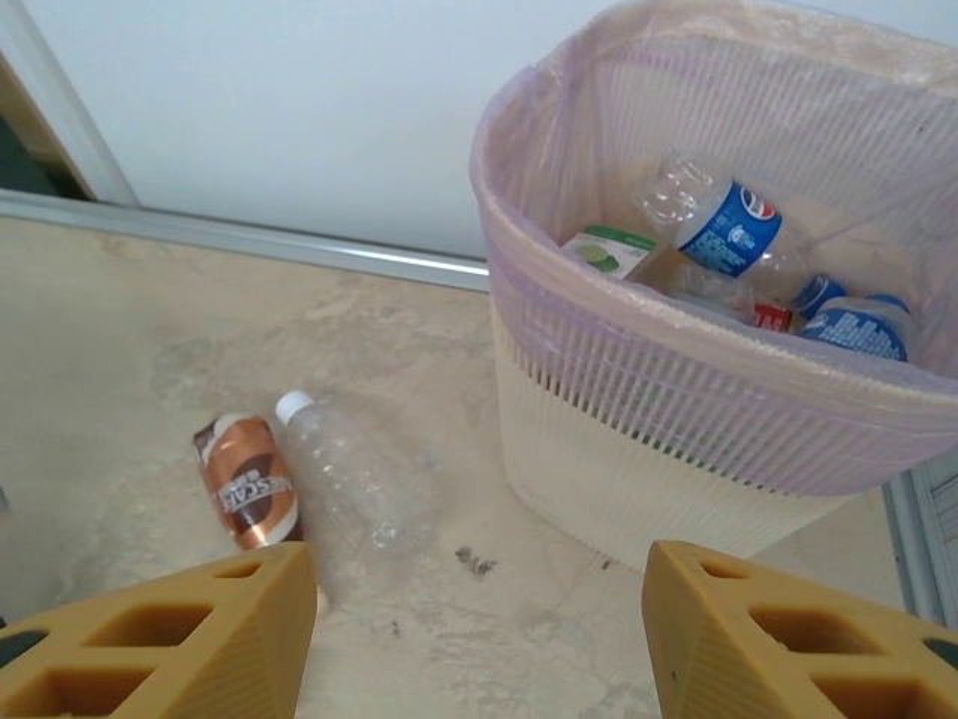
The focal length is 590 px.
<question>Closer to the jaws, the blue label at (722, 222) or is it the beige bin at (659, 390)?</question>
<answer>the beige bin</answer>
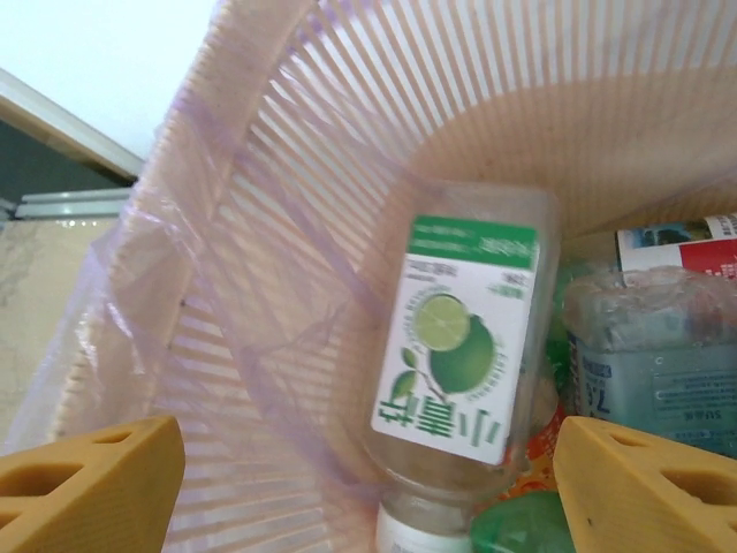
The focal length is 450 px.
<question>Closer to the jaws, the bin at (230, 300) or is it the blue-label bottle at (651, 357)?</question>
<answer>the bin</answer>
